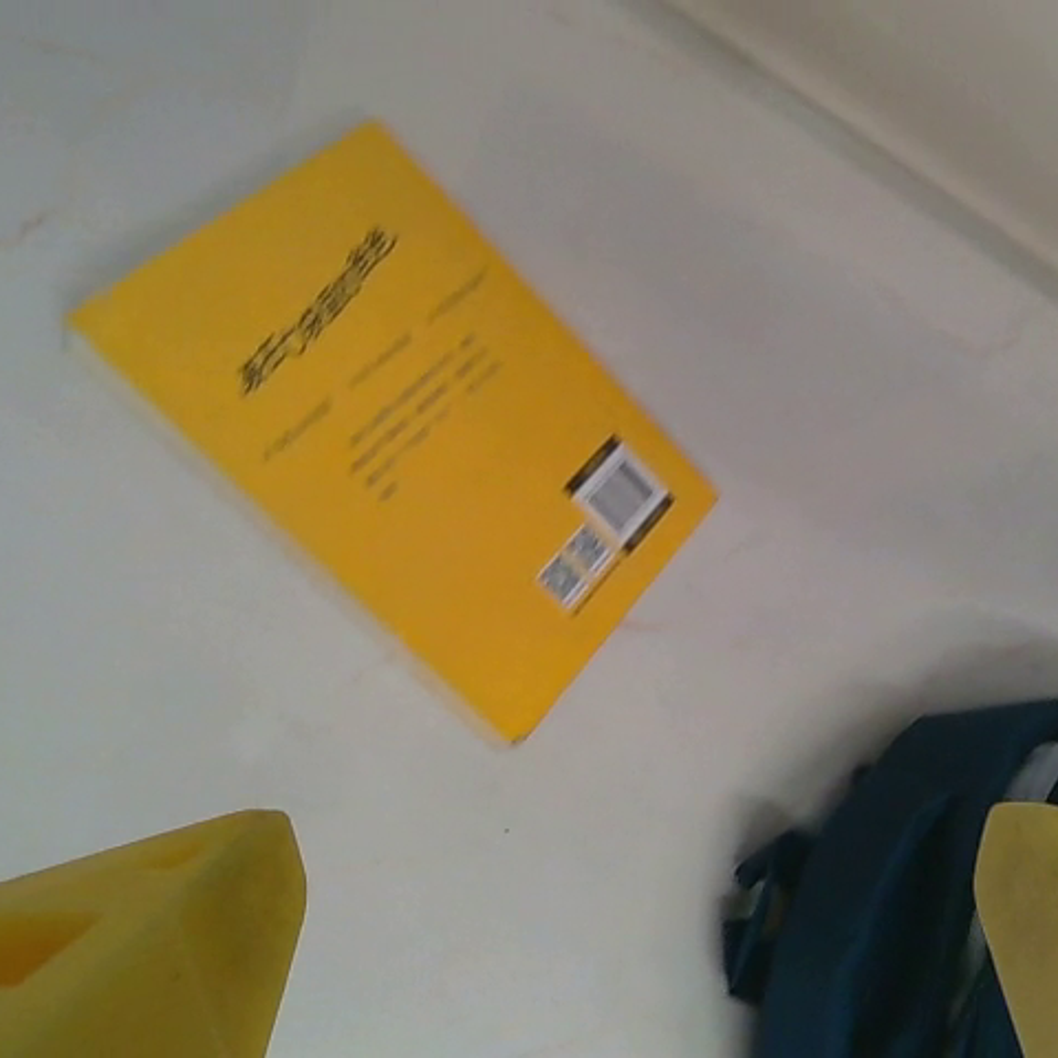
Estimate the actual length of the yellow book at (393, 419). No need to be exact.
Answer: 21 centimetres
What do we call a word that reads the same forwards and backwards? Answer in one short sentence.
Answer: It is called a palindrome.
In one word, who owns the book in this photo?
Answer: Unknown
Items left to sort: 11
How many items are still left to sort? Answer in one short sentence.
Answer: There are 11 items left to sort.
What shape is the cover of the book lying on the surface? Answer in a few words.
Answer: A flat rectangle
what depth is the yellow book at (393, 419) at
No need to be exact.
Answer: 32 centimetres
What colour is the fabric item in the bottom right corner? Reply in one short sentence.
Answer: It is dark navy blue.
